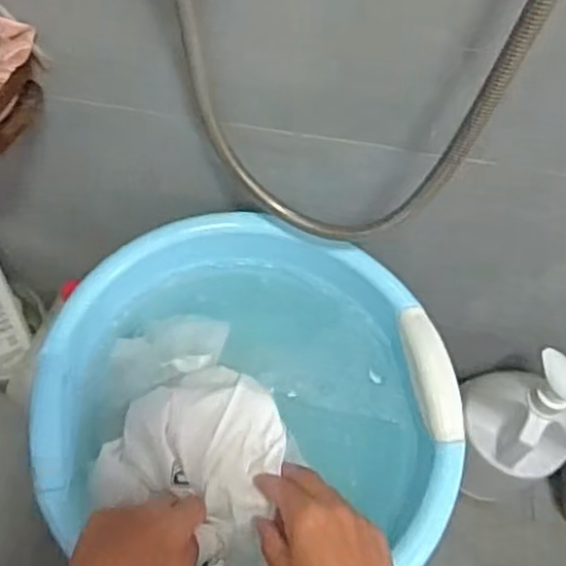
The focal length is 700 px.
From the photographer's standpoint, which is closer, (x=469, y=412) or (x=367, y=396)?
(x=367, y=396)

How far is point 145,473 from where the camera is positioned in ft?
1.953

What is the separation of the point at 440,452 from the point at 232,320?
22.0cm

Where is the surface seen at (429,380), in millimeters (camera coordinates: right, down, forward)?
(119, 78, 619)

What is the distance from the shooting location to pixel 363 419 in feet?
2.147

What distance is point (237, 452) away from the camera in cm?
61.3

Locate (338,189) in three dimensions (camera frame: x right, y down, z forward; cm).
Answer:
(5.2, -9.0, 67.2)

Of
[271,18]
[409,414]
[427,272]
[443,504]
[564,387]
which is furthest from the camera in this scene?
[427,272]

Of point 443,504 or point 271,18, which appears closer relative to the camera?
point 271,18

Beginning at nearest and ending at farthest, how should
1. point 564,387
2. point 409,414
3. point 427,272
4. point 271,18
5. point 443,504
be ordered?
point 271,18
point 443,504
point 409,414
point 564,387
point 427,272

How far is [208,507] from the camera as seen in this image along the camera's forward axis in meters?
0.598

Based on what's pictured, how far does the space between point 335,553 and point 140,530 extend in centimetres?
13.5

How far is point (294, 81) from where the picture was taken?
1.779 ft

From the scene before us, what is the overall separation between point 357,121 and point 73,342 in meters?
0.307

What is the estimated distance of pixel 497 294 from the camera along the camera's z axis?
36.45 inches

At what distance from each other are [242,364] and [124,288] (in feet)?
0.440

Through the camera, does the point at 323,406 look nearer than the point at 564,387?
Yes

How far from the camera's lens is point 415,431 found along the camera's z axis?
0.645 metres

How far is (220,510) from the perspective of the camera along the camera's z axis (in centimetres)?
59.9

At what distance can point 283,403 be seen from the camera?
658 millimetres

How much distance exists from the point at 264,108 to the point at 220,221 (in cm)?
14.6

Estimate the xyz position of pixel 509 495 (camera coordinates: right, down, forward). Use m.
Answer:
(0.302, 0.283, 1.053)

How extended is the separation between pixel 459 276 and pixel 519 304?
0.085 m
